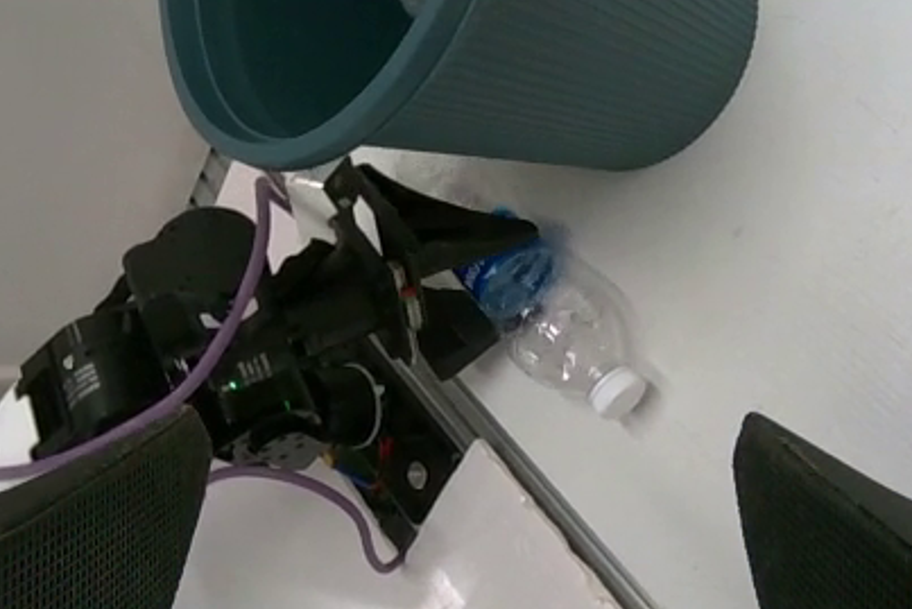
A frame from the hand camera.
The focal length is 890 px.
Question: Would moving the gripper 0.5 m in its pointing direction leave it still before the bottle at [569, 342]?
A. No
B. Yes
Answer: A

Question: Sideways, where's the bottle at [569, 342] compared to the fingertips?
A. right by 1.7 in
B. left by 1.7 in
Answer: A

